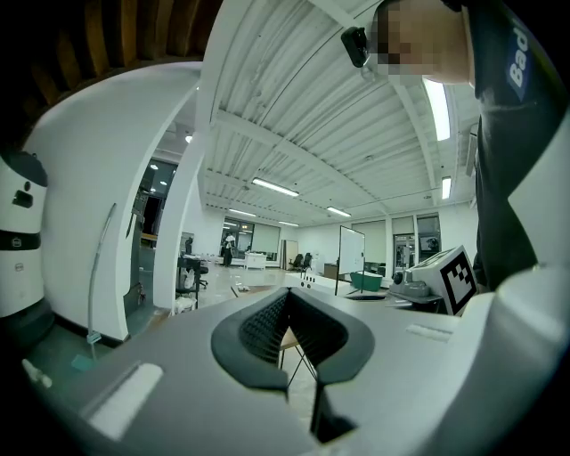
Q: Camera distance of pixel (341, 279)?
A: 5.0 meters, roughly.
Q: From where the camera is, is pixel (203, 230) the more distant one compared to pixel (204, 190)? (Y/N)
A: Y
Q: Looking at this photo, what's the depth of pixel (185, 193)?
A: It's roughly 1.4 meters from the lens.
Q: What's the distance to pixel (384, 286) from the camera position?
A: The camera is 3.7 meters from pixel (384, 286).
